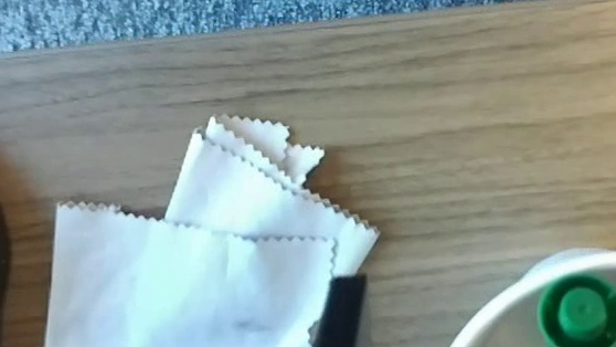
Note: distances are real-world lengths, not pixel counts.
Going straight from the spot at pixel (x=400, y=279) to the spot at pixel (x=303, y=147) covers 58 millimeters.
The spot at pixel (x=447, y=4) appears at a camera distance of 1006 millimeters.
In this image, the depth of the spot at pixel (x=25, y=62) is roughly 324 millimeters.
